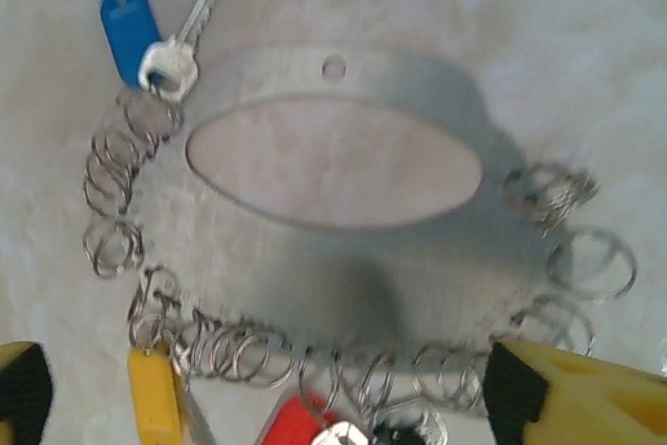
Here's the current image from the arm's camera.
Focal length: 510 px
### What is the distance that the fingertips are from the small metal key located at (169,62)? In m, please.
Around 0.155 m.

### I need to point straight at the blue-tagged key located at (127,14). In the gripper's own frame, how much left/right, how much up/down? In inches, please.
Left by 2.4 in and up by 1.5 in.

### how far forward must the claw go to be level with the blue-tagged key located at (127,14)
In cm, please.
Around 15.9 cm.

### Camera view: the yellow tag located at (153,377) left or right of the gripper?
Left.

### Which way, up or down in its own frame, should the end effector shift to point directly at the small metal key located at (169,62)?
Up.

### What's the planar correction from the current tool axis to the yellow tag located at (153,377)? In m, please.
Left by 0.047 m and down by 0.093 m.

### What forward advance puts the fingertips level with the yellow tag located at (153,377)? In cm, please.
Around 8.3 cm.

